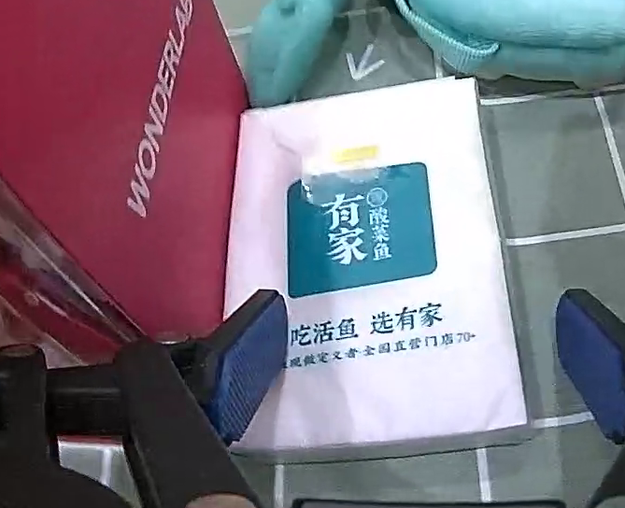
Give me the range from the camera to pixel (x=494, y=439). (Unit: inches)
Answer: 5.7
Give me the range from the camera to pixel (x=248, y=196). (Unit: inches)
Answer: 7.1
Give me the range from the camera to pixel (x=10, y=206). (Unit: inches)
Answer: 3.7
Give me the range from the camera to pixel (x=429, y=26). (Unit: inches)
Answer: 7.4
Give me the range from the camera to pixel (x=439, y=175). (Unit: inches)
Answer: 6.7
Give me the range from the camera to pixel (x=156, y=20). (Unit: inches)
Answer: 5.6
